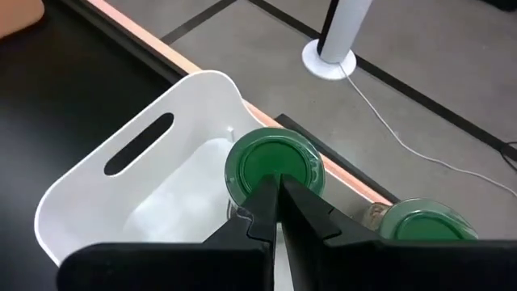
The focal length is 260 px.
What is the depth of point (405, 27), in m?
1.594
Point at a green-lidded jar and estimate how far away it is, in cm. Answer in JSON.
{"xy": [271, 150], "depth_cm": 11.9}
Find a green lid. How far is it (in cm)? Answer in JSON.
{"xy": [418, 218], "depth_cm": 11.0}
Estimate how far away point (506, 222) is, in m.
1.072
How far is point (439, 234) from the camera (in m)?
0.106
